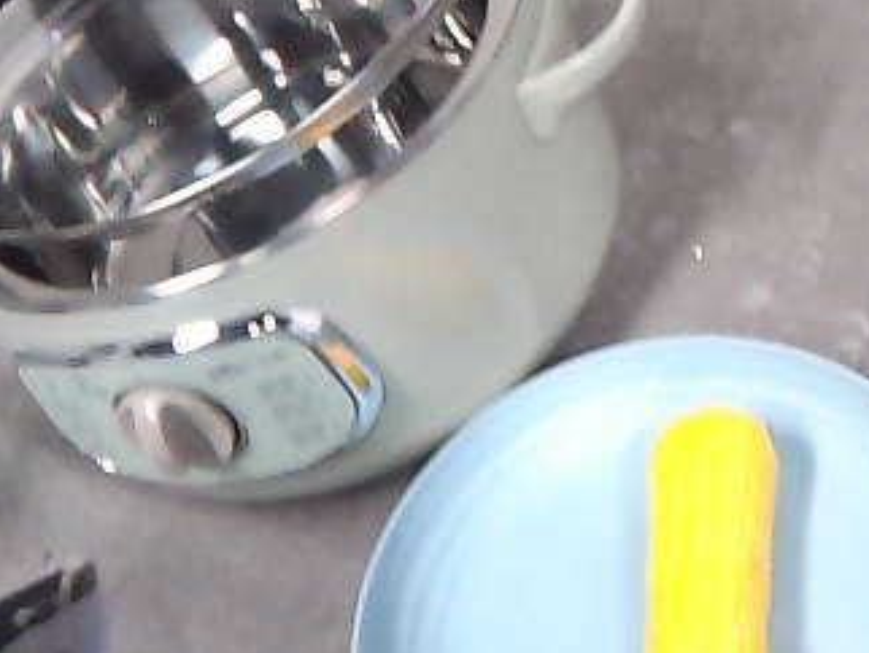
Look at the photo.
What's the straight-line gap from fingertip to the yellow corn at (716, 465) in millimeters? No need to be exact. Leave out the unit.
249
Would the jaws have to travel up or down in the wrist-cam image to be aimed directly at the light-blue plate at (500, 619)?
down
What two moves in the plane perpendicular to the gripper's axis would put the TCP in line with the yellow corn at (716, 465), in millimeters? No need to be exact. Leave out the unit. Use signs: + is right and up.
[56, -94]
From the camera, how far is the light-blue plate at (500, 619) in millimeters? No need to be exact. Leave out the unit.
408
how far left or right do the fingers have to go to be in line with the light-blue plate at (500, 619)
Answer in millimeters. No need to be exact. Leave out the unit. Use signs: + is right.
-12
